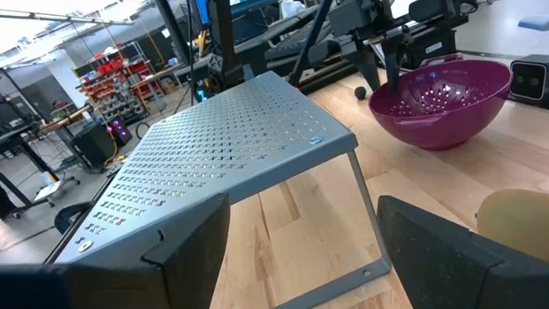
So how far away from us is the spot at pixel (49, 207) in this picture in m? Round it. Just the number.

2.8

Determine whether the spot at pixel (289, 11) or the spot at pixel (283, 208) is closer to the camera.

spot at pixel (283, 208)

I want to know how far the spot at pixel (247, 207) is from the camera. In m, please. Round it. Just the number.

0.4

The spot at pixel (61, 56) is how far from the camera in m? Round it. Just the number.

3.6

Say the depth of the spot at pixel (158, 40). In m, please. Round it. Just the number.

4.0

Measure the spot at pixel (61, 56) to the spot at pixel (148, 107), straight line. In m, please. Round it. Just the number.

1.2

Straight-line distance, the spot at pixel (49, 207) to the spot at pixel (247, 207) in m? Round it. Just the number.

3.2

